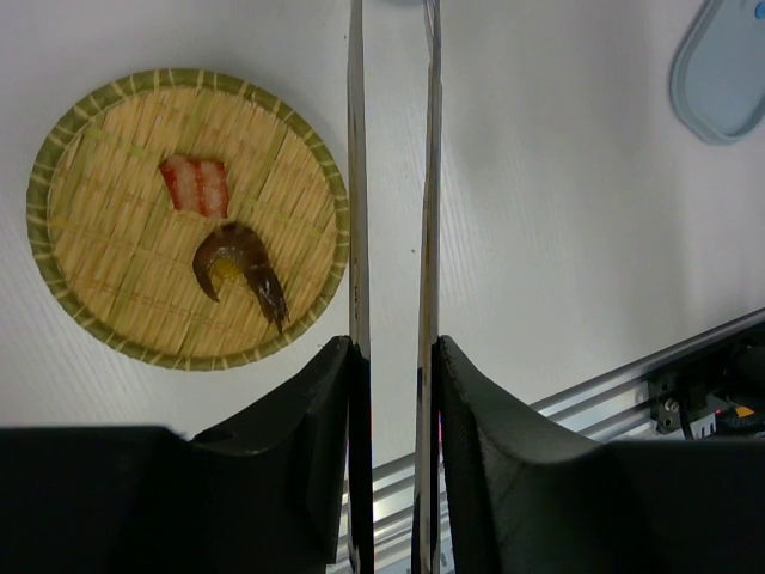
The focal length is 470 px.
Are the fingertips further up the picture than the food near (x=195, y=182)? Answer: No.
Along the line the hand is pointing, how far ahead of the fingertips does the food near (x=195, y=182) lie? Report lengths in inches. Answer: 5.4 in from the fingertips.
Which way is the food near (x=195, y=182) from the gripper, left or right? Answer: Easy: left.
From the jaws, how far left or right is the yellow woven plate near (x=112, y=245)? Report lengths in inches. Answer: Close to 6.5 in left.
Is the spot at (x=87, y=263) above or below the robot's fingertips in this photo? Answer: The spot at (x=87, y=263) appears above the robot's fingertips in the photo.
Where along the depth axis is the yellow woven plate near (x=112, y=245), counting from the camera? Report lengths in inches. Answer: 10.7 in.
